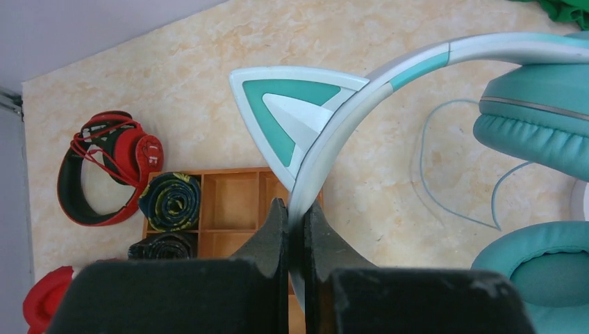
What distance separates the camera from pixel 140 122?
53.7 cm

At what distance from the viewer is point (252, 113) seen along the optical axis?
0.11 meters

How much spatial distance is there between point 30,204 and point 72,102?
199 mm

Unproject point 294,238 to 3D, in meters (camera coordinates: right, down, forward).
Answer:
(-0.002, 0.029, 0.121)

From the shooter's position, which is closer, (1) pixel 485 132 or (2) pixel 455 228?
(1) pixel 485 132

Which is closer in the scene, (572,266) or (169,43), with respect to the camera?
(572,266)

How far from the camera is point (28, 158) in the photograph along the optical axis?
0.55 meters

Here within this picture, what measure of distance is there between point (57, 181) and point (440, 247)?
0.60 meters

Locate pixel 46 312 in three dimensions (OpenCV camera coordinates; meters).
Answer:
(-0.360, 0.205, 0.422)

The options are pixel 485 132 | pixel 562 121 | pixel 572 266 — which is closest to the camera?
pixel 562 121

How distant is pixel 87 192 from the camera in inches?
20.25

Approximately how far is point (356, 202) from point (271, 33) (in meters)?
0.34

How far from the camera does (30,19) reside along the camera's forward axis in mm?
495

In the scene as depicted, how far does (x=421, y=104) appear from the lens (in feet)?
1.55

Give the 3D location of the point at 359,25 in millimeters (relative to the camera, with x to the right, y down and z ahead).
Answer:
(105, -248, 523)

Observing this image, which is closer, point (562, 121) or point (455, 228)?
point (562, 121)

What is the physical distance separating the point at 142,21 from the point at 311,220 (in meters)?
0.62

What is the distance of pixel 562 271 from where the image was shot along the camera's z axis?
0.15 m

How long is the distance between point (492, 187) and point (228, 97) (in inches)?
17.29

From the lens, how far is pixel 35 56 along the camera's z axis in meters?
0.56

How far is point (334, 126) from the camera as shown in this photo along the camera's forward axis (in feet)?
0.37

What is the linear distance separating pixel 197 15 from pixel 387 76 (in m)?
0.59

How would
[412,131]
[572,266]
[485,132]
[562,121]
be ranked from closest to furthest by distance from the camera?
[562,121] < [485,132] < [572,266] < [412,131]
